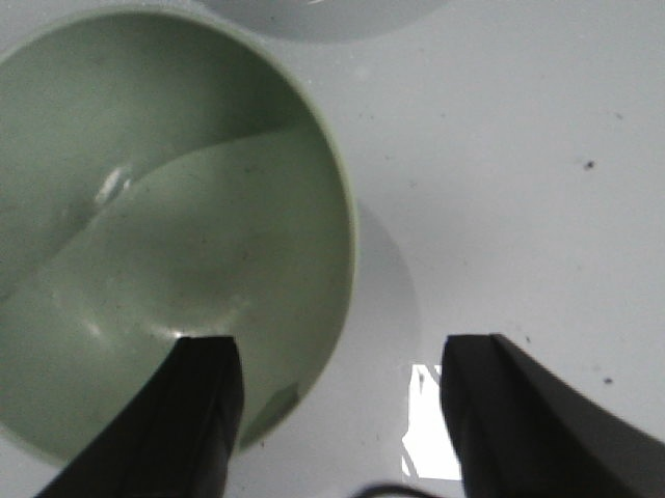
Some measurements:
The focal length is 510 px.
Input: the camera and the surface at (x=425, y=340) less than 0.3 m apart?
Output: yes
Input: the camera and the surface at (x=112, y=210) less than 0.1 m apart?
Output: no
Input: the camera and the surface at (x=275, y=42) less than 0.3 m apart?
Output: yes
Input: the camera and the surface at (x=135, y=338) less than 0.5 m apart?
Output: yes
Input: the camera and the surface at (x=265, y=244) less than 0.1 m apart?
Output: no
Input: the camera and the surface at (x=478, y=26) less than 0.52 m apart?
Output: yes
